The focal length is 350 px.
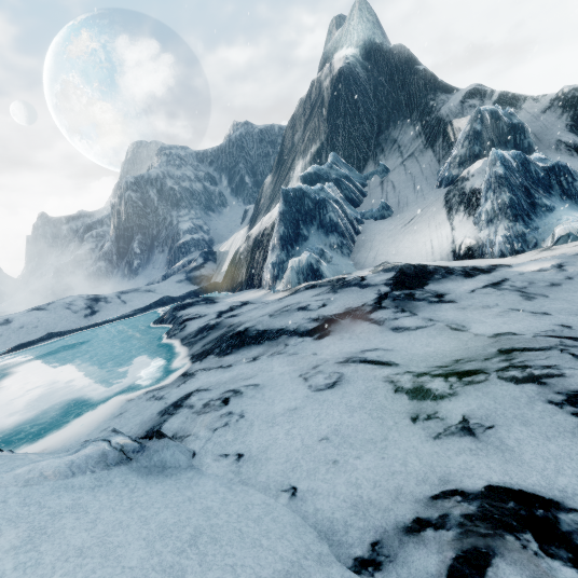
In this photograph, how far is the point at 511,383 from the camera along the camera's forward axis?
16.9 feet

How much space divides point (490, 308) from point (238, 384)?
23.4 feet

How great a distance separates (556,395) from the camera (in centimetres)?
459

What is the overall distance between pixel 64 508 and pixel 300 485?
9.07 ft

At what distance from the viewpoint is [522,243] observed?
59.2 ft

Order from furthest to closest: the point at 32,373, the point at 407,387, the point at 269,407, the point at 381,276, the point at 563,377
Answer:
1. the point at 32,373
2. the point at 381,276
3. the point at 269,407
4. the point at 407,387
5. the point at 563,377

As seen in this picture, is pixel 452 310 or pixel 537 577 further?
pixel 452 310

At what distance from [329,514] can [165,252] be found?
6109cm

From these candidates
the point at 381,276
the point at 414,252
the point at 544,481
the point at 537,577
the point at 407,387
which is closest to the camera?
the point at 537,577

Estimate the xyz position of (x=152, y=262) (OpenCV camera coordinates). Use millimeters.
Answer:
(-23925, -4587, 59420)

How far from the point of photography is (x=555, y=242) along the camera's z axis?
16334mm

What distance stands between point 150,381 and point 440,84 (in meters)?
43.6

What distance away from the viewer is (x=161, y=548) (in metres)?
3.06

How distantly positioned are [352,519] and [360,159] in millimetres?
40200

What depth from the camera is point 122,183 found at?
220 feet

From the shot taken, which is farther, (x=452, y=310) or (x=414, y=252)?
(x=414, y=252)

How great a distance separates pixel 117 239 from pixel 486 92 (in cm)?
6080

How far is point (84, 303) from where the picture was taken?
35062 mm

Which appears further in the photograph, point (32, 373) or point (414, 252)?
point (414, 252)

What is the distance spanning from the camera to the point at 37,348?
24.4m

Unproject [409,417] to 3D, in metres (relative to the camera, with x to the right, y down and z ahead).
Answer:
(1.76, 1.90, 5.12)

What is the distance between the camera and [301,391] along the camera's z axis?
684cm

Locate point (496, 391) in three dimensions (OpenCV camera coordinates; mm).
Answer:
(2972, 1485, 5056)
